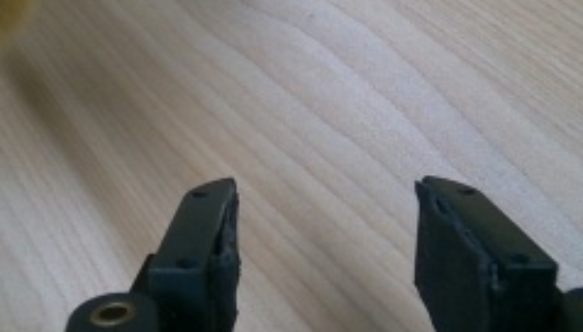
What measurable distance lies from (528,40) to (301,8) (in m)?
0.071

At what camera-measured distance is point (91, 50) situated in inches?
7.16

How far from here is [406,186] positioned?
0.486 feet

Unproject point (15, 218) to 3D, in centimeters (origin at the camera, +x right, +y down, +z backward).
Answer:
(-8.4, 1.6, -16.0)

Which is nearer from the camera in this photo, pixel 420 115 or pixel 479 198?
pixel 479 198

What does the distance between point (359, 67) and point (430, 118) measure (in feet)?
0.090

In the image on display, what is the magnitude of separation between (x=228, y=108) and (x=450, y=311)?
0.102m

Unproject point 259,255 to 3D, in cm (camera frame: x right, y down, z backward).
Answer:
(-0.9, 2.5, -14.6)

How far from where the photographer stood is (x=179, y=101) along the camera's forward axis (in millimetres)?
169

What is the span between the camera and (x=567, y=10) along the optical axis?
16.4 centimetres

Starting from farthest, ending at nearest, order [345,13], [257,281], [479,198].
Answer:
[345,13] > [257,281] > [479,198]

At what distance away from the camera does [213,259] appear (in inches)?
2.95

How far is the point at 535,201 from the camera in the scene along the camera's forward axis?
142 millimetres

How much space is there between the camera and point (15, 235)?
15.7 cm

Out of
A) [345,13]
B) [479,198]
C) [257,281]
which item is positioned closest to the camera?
[479,198]

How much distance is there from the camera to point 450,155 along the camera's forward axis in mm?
150

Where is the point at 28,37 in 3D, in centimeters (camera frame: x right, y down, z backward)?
(-9.4, -4.6, -18.8)

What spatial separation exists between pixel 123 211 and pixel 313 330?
0.216ft

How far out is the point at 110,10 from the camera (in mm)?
188

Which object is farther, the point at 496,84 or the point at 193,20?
the point at 193,20

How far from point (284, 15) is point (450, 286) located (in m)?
0.119

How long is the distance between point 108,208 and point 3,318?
0.042 meters

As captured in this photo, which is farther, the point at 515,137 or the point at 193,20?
the point at 193,20
